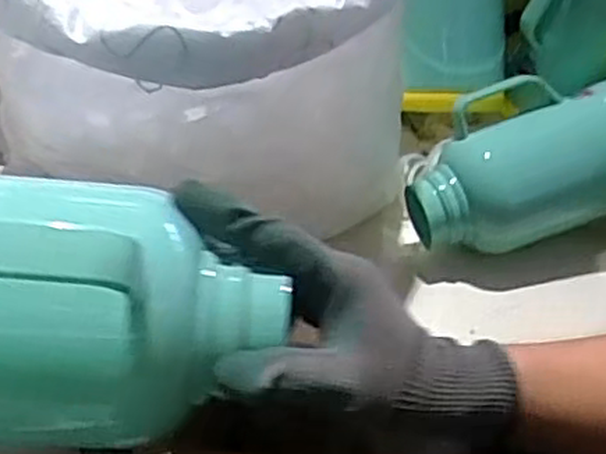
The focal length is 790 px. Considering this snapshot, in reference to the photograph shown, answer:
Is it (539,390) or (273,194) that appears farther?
(273,194)

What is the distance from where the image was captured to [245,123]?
0.637 metres

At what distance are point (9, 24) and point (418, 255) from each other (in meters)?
0.449

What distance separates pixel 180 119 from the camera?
62.5cm

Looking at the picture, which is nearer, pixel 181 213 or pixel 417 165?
pixel 181 213

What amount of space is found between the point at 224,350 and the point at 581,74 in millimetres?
685

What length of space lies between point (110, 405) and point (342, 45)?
35.5 cm

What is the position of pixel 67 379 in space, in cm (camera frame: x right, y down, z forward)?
(-10.4, 6.7, 35.3)

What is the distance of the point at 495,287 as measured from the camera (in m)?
0.793

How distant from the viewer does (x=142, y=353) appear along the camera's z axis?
361 millimetres

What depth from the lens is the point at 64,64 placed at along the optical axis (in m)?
0.597

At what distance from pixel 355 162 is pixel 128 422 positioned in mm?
461

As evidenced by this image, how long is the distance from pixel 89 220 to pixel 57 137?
313 millimetres

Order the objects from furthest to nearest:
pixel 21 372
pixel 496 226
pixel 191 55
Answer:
pixel 496 226 → pixel 191 55 → pixel 21 372

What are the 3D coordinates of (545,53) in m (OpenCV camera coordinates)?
(0.278, -0.199, 0.889)

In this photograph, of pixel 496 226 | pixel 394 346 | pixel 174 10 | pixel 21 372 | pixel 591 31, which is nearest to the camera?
pixel 21 372

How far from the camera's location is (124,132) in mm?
646

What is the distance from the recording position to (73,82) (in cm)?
61.1

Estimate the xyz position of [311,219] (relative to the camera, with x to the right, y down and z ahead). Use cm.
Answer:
(0.8, -0.8, 78.8)

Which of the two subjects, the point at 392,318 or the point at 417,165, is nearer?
the point at 392,318

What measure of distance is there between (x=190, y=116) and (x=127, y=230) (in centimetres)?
25.3

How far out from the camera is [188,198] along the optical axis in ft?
1.220

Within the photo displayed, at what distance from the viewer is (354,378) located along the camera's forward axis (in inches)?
14.58
